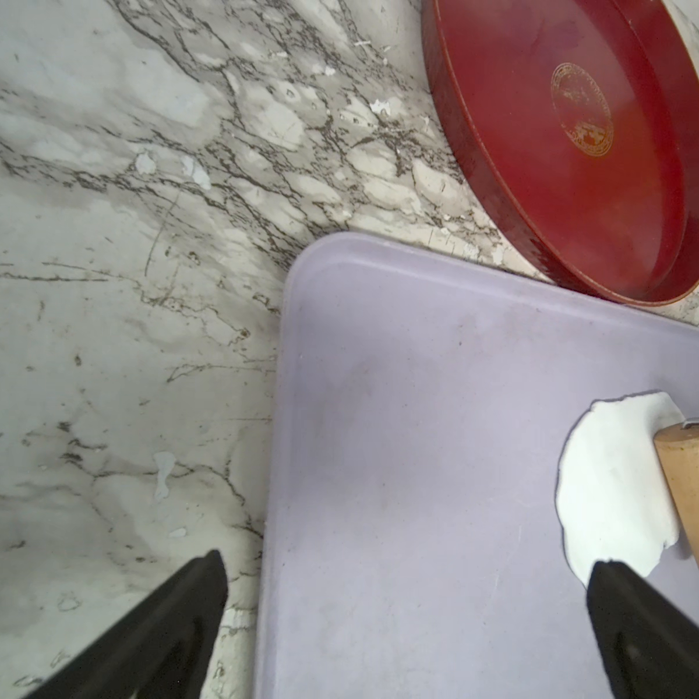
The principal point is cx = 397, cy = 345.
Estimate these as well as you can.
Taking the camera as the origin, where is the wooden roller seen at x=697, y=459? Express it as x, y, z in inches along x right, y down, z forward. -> (7.4, 2.4, 9.9)
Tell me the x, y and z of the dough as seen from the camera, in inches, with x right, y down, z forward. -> (5.3, 3.6, 9.8)
